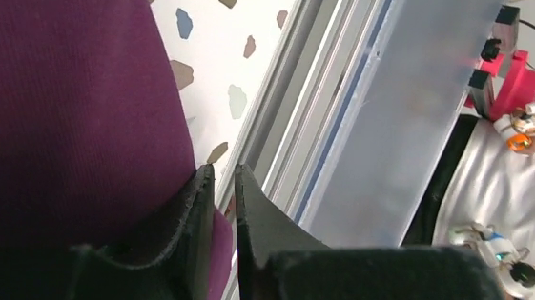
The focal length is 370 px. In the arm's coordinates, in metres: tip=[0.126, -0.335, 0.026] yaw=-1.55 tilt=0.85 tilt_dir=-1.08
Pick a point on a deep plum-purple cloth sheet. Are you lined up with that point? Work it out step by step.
Deep plum-purple cloth sheet: at (62, 142)
Where the gripper would land if lowered vertically: (191, 147)
Gap right in the picture ≈ -0.053 m
Gap up in the picture ≈ 0.033 m
Picture right, in the arm's axes = (cos(yaw), sin(yaw)) = (cos(-1.55), sin(-1.55)) = (0.021, -1.000)
Picture up, in the arm's axes = (-sin(yaw), cos(yaw)) = (1.000, 0.021)
Move = gap right × picture right + gap up × picture up = -0.053 × (0.021, -1.000) + 0.033 × (1.000, 0.021) = (0.032, 0.054) m
Target = tip + move = (0.126, -0.335) + (0.032, 0.054) = (0.158, -0.281) m
Length of the move = √(0.032² + 0.054²) = 0.063 m
Lined up (within 0.02 m)? 0.063 ≥ 0.02, so no
